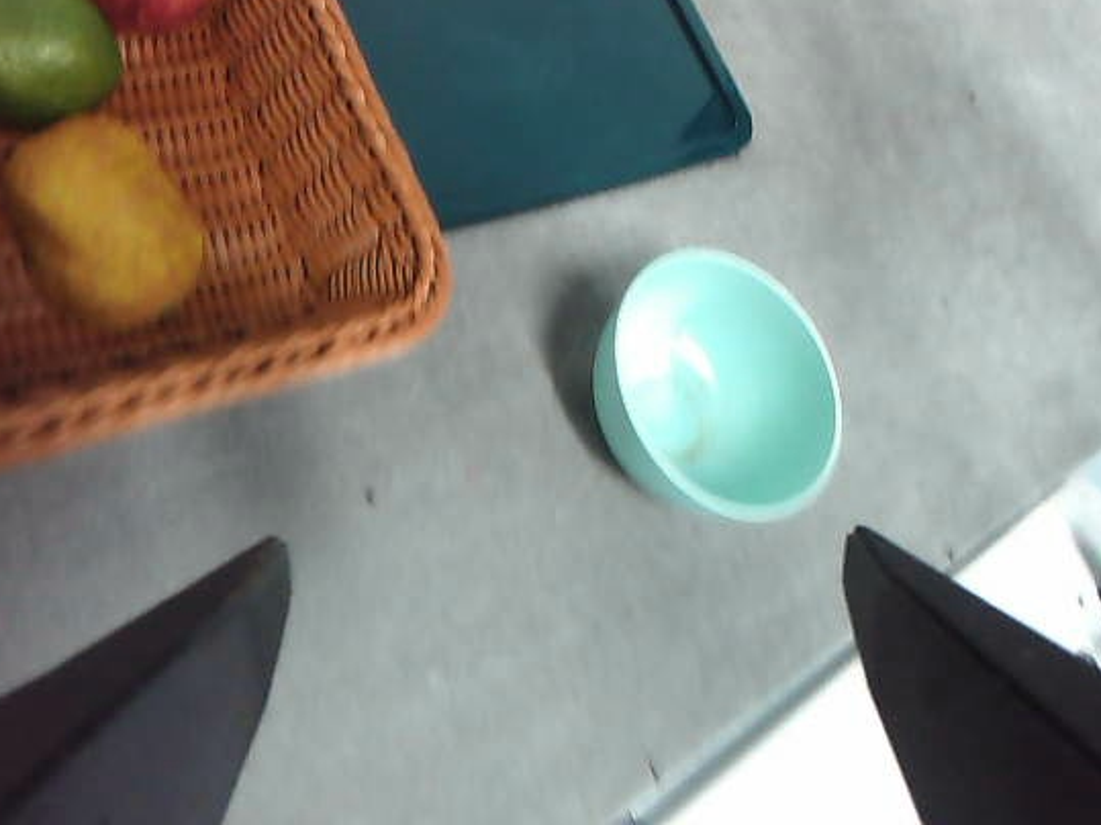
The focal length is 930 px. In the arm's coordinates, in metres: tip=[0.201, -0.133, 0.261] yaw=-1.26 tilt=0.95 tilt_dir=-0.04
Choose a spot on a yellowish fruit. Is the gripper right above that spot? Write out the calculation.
Yellowish fruit: at (105, 223)
Where the gripper would land: (268, 741)
Offset right in the picture ≈ -0.085 m
Offset up in the picture ≈ 0.142 m
Picture right, in the arm's axes = (cos(yaw), sin(yaw)) = (cos(-1.26), sin(-1.26)) = (0.306, -0.952)
Picture up, in the arm's axes = (-sin(yaw), cos(yaw)) = (0.952, 0.306)
Move = offset right · picture right + offset up · picture up = -0.085 · (0.306, -0.952) + 0.142 · (0.952, 0.306) = (0.109, 0.124) m
Goal = tip + move = (0.201, -0.133) + (0.109, 0.124) = (0.310, -0.009) m
Distance to move = √(0.109² + 0.124²) = 0.165 m
Lined up (within 0.02 m)? 0.165 ≥ 0.02, so no
